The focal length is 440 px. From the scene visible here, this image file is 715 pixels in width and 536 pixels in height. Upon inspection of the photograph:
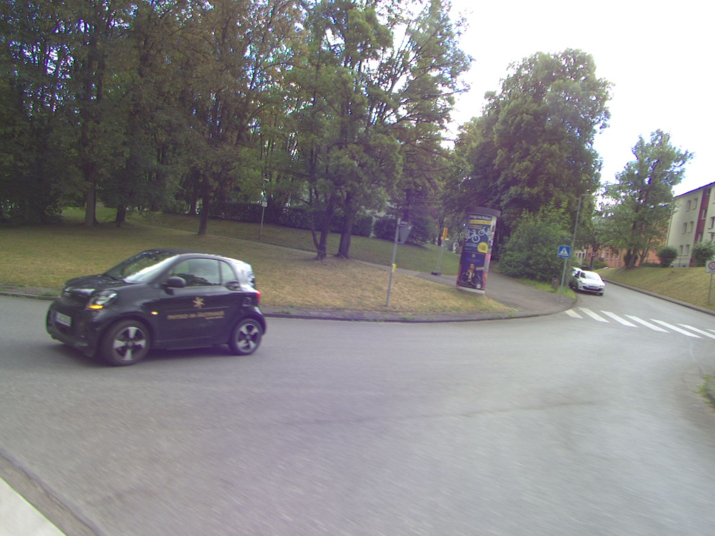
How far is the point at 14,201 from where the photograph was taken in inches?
925

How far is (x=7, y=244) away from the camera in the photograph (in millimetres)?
17375

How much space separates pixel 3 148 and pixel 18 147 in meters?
0.60

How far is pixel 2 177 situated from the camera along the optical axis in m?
23.6

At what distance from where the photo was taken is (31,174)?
24237 mm

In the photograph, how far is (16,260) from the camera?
46.5 feet

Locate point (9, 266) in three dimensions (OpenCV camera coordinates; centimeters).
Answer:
(-1015, 0, 1325)

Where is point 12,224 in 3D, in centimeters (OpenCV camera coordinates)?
(-1972, -232, 2602)

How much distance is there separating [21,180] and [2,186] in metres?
0.96

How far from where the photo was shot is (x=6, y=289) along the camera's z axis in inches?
442

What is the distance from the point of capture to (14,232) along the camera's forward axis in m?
22.6

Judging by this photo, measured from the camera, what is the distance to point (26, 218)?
2416cm

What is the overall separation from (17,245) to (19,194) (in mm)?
8478

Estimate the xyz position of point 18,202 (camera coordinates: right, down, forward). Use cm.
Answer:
(-1765, -324, 2373)

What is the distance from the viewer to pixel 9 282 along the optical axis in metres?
11.8
